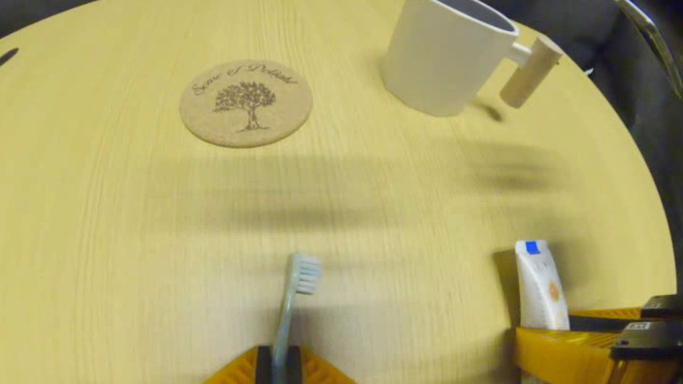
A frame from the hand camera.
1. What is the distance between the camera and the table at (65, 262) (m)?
0.114
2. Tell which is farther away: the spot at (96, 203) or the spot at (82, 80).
spot at (82, 80)
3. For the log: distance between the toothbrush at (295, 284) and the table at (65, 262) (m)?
0.132
